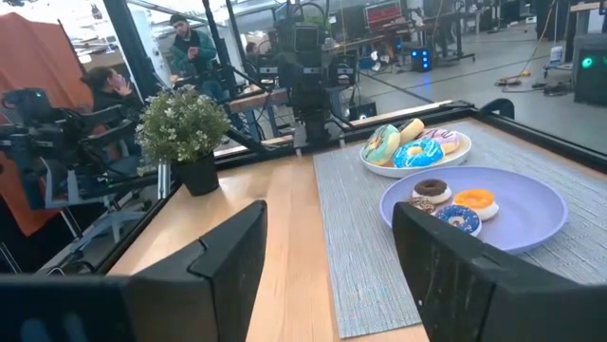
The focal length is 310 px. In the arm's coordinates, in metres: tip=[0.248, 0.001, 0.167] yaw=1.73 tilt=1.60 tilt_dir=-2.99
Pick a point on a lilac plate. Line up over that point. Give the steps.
Lilac plate: at (529, 218)
Where the gripper would land: below the picture
Offset right in the picture ≈ 0.217 m
Offset up in the picture ≈ 0.216 m
Picture right, in the arm's axes = (cos(yaw), sin(yaw)) = (cos(1.73), sin(1.73)) = (-0.159, 0.987)
Picture up, in the arm's axes = (-sin(yaw), cos(yaw)) = (-0.987, -0.159)
Move = offset right * picture right + offset up * picture up = 0.217 * (-0.159, 0.987) + 0.216 * (-0.987, -0.159) = (-0.248, 0.180) m
New position = tip + move = (0.248, 0.001) + (-0.248, 0.180) = (0.000, 0.181) m
Length of the move = sqrt((-0.248)^2 + 0.180^2) = 0.306 m
Already lined up (within 0.02 m)? 0.306 >= 0.02, so no
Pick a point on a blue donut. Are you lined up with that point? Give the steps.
Blue donut: at (405, 160)
Where the gripper would land: below the picture
Offset right in the picture ≈ 0.134 m
Offset up in the picture ≈ 0.394 m
Picture right, in the arm's axes = (cos(yaw), sin(yaw)) = (cos(1.73), sin(1.73)) = (-0.159, 0.987)
Picture up, in the arm's axes = (-sin(yaw), cos(yaw)) = (-0.987, -0.159)
Move = offset right * picture right + offset up * picture up = 0.134 * (-0.159, 0.987) + 0.394 * (-0.987, -0.159) = (-0.410, 0.070) m
New position = tip + move = (0.248, 0.001) + (-0.410, 0.070) = (-0.162, 0.071) m
Length of the move = sqrt((-0.410)^2 + 0.070^2) = 0.416 m
Lined up (within 0.02 m)? 0.416 >= 0.02, so no
